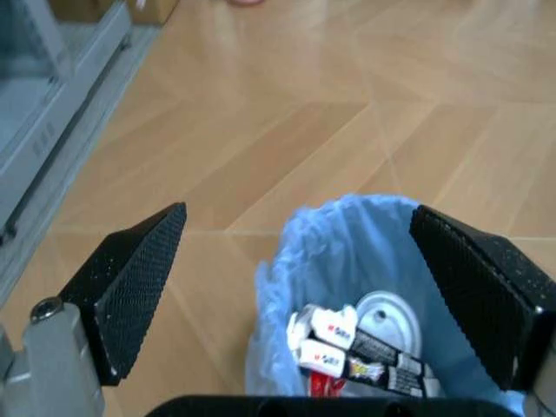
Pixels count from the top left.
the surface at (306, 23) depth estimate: 1.185 metres
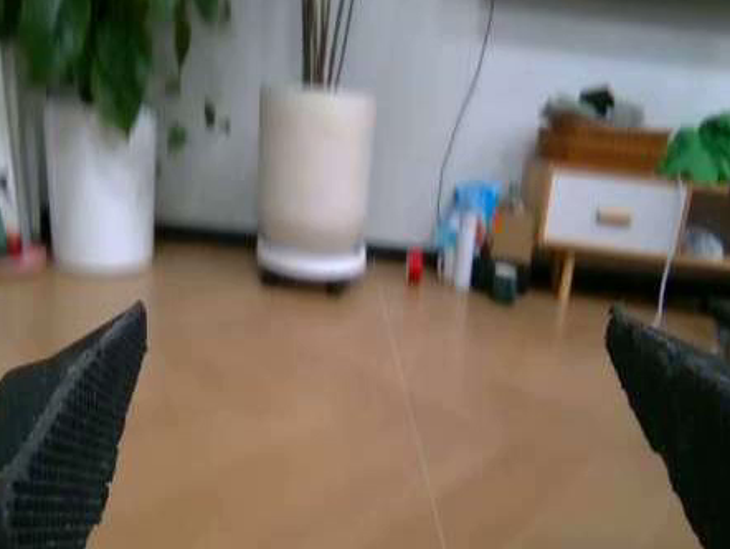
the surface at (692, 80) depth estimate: 2.265 metres
